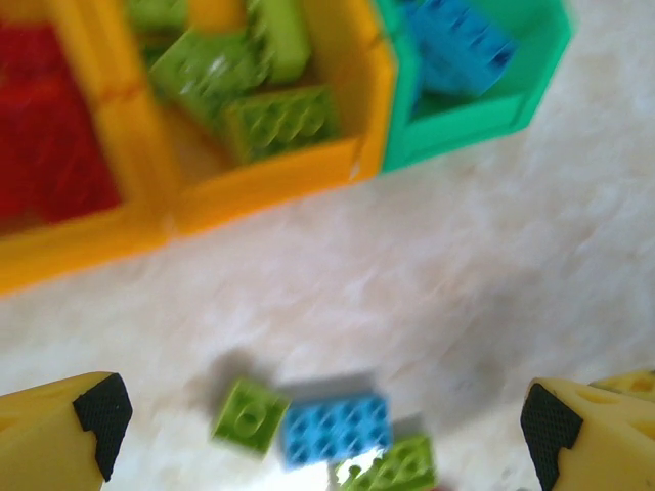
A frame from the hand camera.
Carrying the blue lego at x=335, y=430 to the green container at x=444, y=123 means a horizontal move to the right in the frame.
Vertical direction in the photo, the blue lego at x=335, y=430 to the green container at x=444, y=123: up.
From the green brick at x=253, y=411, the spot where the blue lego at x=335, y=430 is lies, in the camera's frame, 4.4 centimetres right, 1.7 centimetres down and 1.5 centimetres forward.
